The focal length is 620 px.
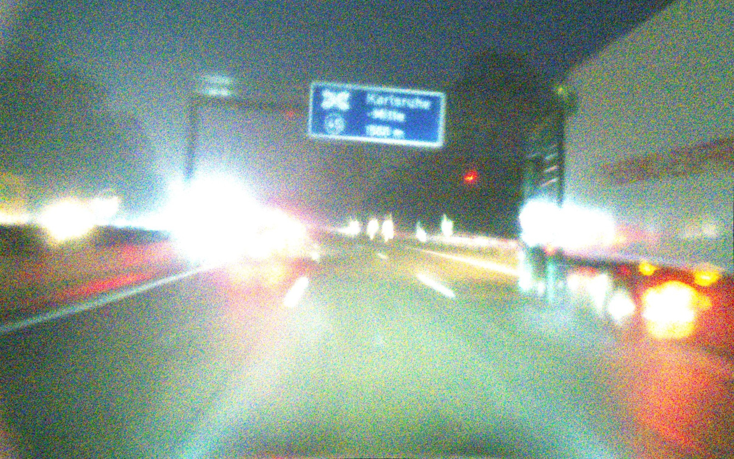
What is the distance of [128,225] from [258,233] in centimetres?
556

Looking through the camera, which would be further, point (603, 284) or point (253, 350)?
point (603, 284)

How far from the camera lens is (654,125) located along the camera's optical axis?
765 cm

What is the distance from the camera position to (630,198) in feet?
27.0

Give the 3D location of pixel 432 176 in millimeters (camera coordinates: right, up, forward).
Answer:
(2906, 2296, 30305)

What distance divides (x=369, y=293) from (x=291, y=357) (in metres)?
6.94

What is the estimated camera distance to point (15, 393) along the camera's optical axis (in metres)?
5.63

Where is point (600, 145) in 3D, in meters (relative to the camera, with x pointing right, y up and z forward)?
(3.39, 1.13, 9.22)

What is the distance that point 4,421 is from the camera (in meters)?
4.90

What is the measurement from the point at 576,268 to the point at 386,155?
20.4m

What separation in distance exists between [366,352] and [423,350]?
30.0 inches

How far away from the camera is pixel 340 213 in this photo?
30128 mm

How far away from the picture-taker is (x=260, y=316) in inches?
415

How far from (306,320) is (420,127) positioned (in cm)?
2109

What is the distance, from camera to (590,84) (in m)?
9.99

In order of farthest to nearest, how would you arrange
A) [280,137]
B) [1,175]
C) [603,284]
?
[1,175] > [280,137] > [603,284]

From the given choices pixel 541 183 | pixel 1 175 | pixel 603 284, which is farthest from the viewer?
pixel 1 175

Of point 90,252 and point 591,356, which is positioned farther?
point 90,252

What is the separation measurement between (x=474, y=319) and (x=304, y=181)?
66.8ft

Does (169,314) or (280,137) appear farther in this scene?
(280,137)

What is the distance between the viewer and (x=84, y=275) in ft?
48.9

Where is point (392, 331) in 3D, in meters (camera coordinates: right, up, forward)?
(0.29, -1.51, 9.24)

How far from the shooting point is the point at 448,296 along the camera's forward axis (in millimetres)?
14136
